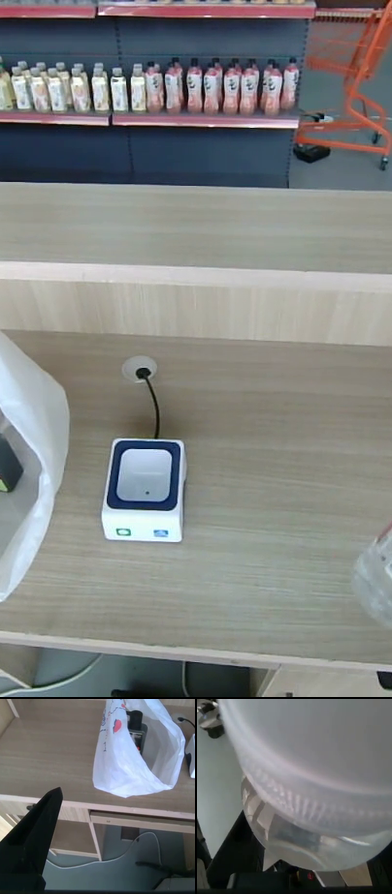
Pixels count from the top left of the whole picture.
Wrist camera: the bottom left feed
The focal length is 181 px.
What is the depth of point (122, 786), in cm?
37.8
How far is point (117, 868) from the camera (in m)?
1.001
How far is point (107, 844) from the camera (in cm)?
107.7
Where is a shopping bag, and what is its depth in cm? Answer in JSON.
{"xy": [135, 753], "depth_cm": 33.0}
